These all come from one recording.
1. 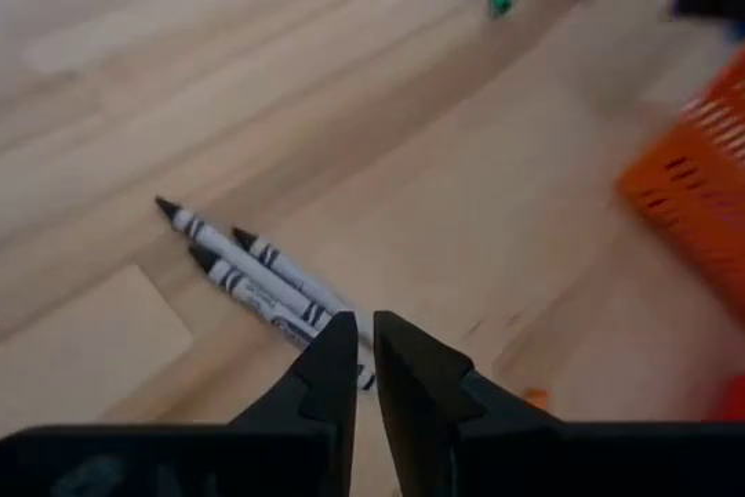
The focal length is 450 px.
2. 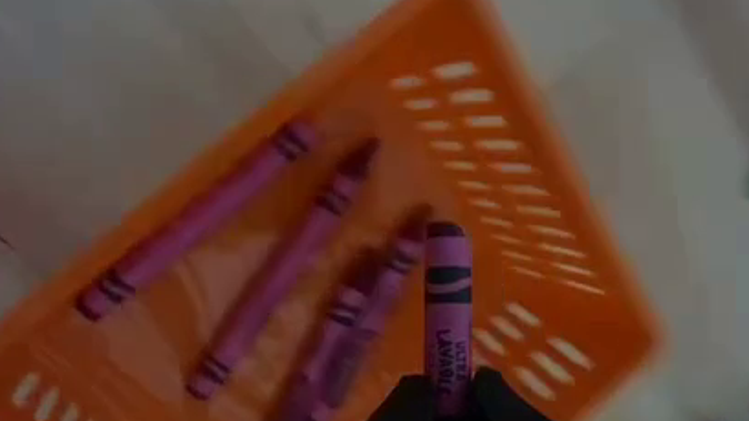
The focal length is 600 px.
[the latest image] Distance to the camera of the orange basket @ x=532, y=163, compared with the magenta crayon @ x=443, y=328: farther.
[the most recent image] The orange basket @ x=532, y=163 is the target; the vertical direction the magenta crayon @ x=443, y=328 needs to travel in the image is up.
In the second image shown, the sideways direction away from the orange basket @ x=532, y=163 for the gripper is left.
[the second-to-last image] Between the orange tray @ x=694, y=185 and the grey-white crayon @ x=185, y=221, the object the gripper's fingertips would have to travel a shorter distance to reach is the grey-white crayon.
